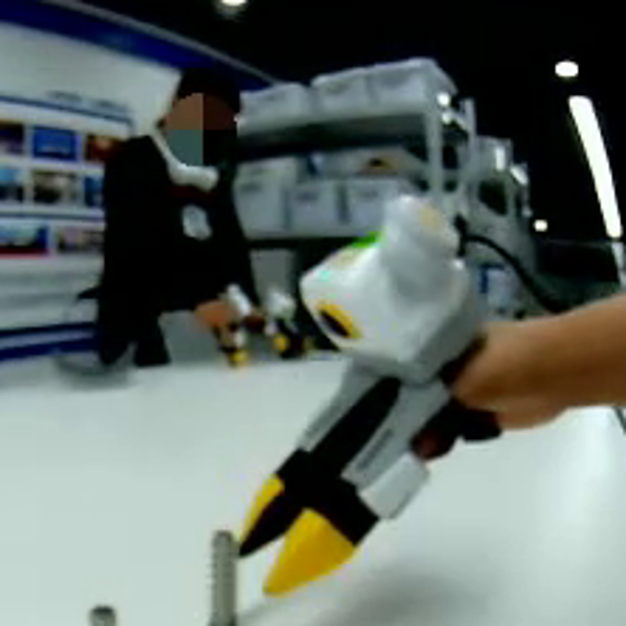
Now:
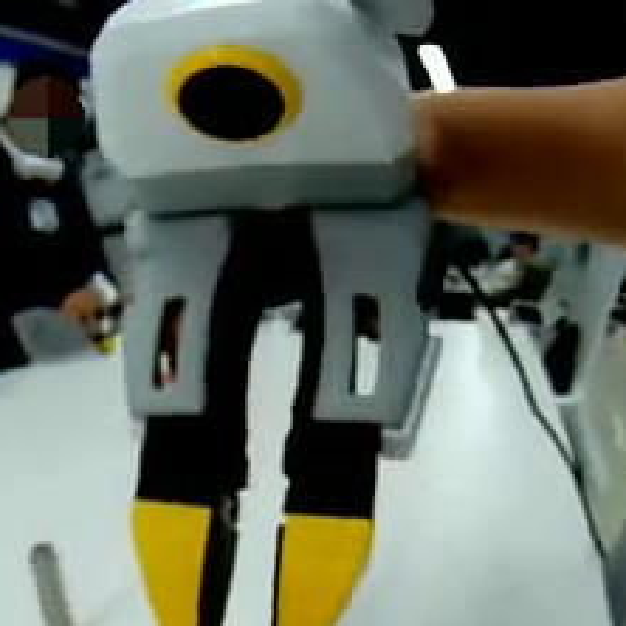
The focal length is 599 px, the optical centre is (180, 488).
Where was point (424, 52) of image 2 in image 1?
[573, 103]
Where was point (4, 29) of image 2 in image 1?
[166, 33]
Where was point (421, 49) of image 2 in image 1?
[570, 100]
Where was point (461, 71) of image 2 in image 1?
[606, 124]
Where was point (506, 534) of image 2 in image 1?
[625, 590]
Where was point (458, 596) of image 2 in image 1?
out of view
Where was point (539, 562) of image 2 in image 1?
out of view
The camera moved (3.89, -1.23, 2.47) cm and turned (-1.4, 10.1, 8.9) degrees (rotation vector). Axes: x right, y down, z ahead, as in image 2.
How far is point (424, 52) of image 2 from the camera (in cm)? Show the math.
Match in image 1: (573, 103)
Lens distortion: too large to triangulate
Estimated depth ~ 328.9 cm
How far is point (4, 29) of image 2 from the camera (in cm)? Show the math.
Match in image 1: (166, 33)
Lens distortion: too large to triangulate
Estimated depth ~ 233.5 cm
